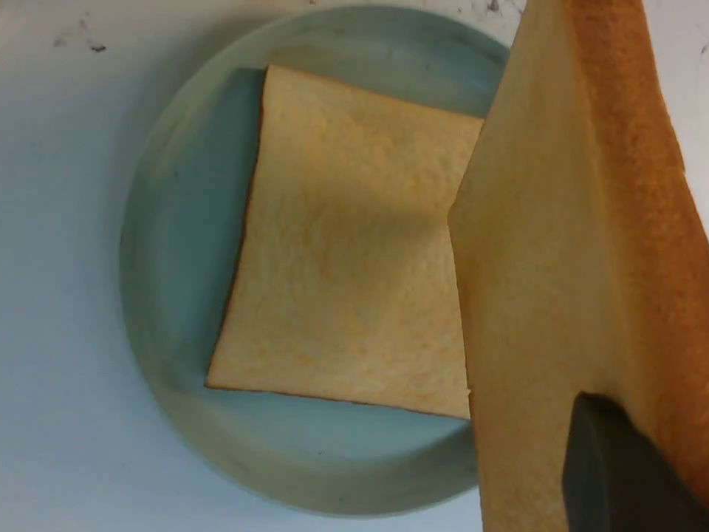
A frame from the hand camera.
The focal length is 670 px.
Question: What distance is the spot at (618, 35) from the camera at?
Answer: The spot at (618, 35) sits about 4.7 inches away.

Question: Estimate how far from the lens the spot at (581, 116) is.
Answer: I'd say 4.7 inches.

Question: Of the spot at (150, 279) and the spot at (503, 174), which lies nearer to the camera?
Answer: The spot at (503, 174).

Question: Which is further off, the spot at (391, 241) or the spot at (662, 120)?
Answer: The spot at (391, 241) is further away.

Question: How far away from the viewer does the spot at (388, 512) sit?
Answer: 10.1 inches, roughly.

